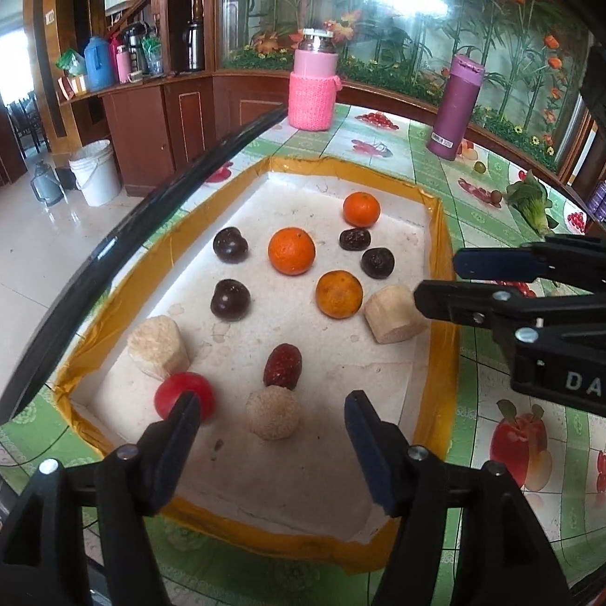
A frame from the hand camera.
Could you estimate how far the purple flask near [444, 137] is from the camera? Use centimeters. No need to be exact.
37cm.
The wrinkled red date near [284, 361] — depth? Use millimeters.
155mm.
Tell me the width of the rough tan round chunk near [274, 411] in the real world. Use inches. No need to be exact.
1in.
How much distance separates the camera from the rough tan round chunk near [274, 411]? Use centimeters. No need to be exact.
14cm.
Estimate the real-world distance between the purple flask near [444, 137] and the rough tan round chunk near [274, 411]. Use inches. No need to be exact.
21in.
